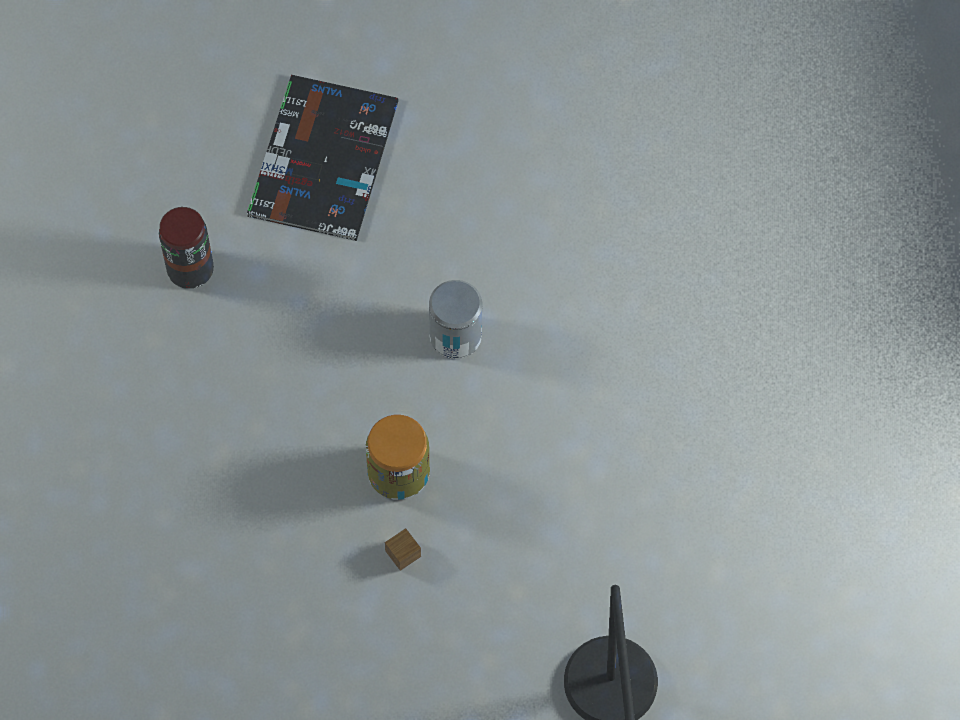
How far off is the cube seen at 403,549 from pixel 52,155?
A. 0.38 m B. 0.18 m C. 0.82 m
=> C. 0.82 m
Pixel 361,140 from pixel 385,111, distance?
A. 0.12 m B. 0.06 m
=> B. 0.06 m
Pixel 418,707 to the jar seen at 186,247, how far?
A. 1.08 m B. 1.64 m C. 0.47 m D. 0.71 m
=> D. 0.71 m
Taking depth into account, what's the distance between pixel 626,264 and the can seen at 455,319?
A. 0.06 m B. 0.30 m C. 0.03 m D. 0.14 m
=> B. 0.30 m
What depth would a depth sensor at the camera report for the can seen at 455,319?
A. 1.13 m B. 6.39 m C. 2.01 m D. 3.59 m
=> D. 3.59 m
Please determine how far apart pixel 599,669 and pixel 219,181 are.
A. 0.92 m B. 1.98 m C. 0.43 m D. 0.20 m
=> A. 0.92 m
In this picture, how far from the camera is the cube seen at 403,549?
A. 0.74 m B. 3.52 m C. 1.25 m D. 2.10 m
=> B. 3.52 m
